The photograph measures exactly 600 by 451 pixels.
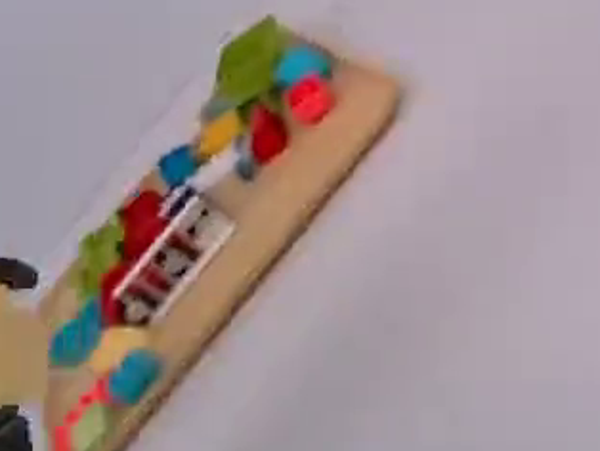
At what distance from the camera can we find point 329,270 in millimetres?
498

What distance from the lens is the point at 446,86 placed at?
0.515 meters

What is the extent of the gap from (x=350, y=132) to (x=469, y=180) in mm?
138

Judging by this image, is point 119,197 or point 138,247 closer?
point 138,247

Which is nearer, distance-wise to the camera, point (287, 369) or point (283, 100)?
point (287, 369)

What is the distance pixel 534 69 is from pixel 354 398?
0.754 feet

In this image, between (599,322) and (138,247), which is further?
(138,247)

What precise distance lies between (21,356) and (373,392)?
286 millimetres

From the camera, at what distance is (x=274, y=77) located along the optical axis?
641mm

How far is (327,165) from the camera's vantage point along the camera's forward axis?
1.824ft

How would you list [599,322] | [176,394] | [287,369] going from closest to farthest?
[599,322], [287,369], [176,394]

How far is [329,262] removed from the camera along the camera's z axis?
1.646 ft

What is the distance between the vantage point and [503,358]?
36.4 centimetres

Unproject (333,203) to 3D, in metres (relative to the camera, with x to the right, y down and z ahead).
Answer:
(0.025, -0.016, 0.536)

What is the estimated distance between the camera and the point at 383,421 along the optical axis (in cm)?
39.8

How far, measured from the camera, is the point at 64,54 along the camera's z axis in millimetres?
811

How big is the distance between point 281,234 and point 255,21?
373mm

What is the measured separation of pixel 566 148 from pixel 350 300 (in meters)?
0.160

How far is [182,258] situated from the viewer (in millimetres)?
604

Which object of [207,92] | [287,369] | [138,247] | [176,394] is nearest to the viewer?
[287,369]

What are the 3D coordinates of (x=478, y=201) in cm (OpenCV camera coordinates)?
(10.5, -1.4, 43.2)

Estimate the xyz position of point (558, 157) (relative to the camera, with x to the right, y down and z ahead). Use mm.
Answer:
(145, -38, 405)

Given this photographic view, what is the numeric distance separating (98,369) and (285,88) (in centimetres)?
27.1
